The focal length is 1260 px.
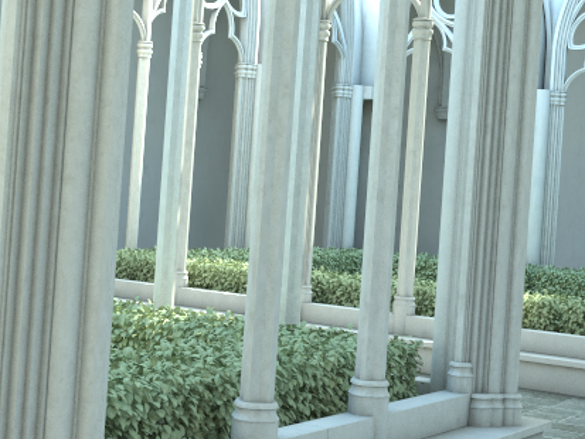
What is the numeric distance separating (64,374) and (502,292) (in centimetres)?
461

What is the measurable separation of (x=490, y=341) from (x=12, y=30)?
5.05 metres

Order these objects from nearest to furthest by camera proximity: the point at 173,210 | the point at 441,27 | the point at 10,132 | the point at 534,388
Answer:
the point at 10,132, the point at 173,210, the point at 534,388, the point at 441,27

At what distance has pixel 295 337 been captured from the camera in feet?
29.6

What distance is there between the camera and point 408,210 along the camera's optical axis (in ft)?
48.2

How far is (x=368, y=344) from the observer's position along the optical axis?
25.7 ft

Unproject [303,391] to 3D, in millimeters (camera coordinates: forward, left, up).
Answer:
(8197, -73, -1115)

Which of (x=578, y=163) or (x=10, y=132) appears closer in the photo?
(x=10, y=132)

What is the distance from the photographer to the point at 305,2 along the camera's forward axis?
33.0 feet

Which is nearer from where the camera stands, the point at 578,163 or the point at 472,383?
the point at 472,383

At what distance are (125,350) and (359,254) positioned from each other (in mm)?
16096

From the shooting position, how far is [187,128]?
16.4 meters

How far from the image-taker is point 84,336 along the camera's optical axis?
17.1 ft

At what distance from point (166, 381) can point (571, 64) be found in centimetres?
2156

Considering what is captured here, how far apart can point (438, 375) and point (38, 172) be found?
4.89 meters

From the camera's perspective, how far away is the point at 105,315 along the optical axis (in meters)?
5.22

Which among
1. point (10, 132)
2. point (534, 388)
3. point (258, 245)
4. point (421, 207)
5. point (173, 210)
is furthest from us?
point (421, 207)

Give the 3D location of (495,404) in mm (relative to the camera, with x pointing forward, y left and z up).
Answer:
(9071, -1452, -1324)

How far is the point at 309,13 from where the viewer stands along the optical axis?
1007 cm

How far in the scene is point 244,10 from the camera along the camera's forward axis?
834 inches

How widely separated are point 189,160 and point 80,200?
1131 centimetres

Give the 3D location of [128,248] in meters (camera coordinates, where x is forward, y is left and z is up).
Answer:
(18.56, 2.43, -0.43)

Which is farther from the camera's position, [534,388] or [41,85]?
[534,388]
